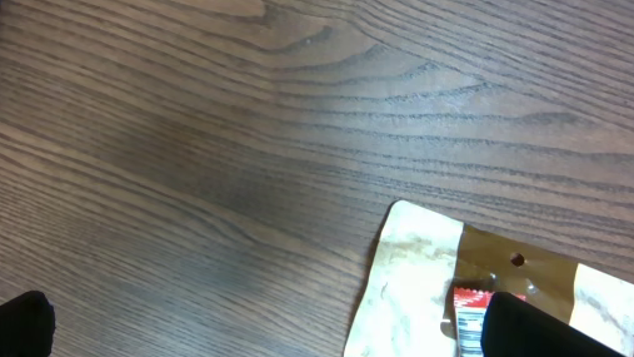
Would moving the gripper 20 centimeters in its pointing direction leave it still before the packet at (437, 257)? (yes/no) No
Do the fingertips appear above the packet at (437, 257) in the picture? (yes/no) No
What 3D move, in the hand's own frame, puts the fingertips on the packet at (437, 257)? Right by 10.4 centimeters, down by 8.0 centimeters, forward by 12.4 centimeters
